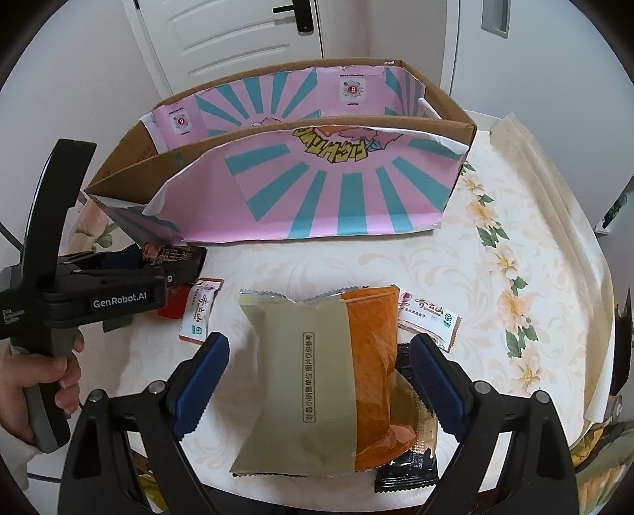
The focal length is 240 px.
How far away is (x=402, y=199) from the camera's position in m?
0.162

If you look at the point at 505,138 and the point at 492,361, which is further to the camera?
the point at 505,138

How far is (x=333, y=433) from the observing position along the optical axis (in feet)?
0.291

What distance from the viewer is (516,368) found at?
127 millimetres

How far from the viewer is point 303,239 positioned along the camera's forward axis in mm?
201

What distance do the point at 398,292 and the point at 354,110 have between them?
0.731ft

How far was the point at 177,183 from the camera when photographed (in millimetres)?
128

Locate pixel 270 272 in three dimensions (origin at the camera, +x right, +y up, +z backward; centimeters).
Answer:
(-3.7, -0.2, -19.0)

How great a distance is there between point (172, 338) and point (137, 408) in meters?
0.135

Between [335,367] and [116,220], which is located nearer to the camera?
[335,367]

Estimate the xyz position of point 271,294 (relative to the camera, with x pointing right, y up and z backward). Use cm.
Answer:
(-3.1, -1.6, -16.1)

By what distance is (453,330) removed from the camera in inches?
5.90

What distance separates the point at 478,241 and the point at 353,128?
5.94 inches

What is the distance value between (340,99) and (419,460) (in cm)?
33.8

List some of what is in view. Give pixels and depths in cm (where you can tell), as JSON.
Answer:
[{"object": "box", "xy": [317, 190], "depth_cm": 15.6}, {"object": "black packet", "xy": [408, 472]}]

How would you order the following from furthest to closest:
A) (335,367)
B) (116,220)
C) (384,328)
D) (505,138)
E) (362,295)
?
(505,138), (116,220), (362,295), (384,328), (335,367)

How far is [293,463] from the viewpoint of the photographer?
0.092 m

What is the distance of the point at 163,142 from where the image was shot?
0.237 metres
